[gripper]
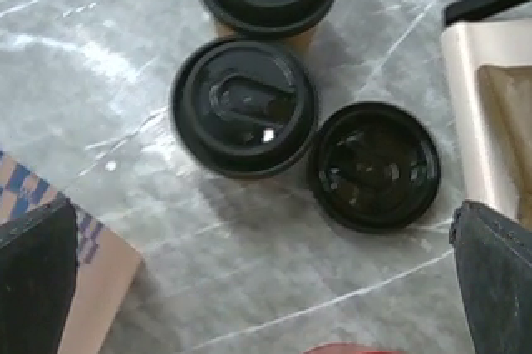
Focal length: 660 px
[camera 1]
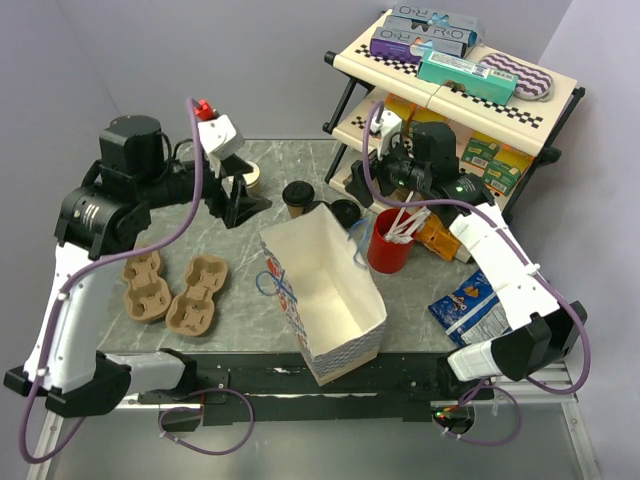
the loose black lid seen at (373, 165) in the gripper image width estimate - 9.0 cm
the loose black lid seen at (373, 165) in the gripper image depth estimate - 45.3 cm
